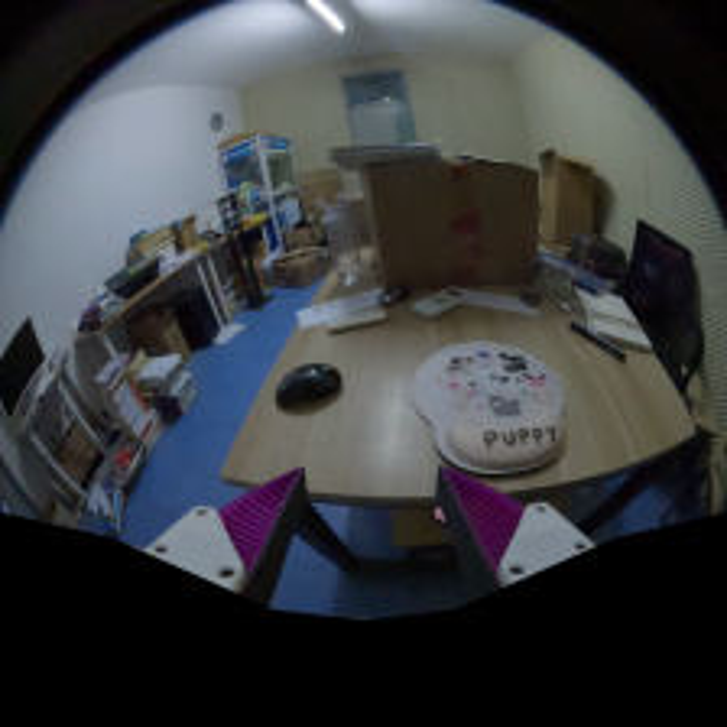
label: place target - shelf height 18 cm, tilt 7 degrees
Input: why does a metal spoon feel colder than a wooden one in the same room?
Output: metal conducts heat away from your hand faster than wood does.
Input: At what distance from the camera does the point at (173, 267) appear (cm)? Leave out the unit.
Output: 172.9
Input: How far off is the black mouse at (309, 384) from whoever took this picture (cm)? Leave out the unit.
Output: 40.5
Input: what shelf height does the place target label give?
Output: the label gives a shelf height of 18 cm.
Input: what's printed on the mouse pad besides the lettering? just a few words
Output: little cartoon animals
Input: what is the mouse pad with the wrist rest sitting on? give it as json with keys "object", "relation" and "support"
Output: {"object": "mouse pad", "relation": "on", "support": "wooden desk"}
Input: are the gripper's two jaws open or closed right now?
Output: the jaws are open, with a clear gap between them.
